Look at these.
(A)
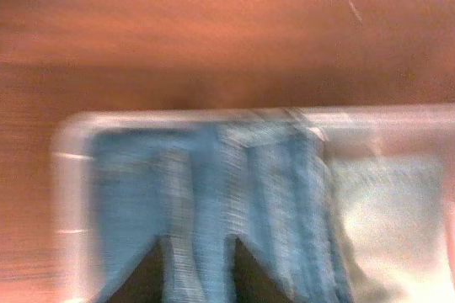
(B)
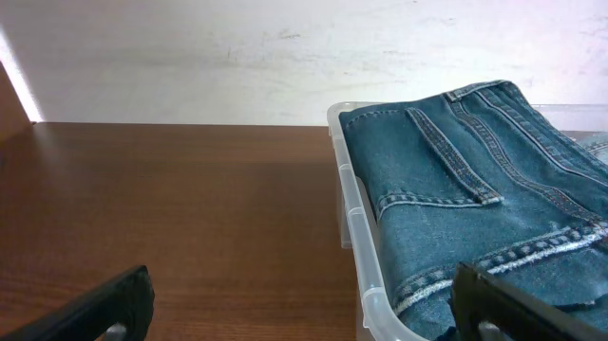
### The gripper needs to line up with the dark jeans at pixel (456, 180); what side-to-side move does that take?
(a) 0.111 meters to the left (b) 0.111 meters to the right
b

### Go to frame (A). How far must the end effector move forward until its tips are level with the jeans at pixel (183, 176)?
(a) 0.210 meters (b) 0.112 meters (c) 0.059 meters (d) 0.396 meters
b

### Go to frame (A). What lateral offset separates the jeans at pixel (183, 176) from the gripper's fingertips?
0.014 meters to the left

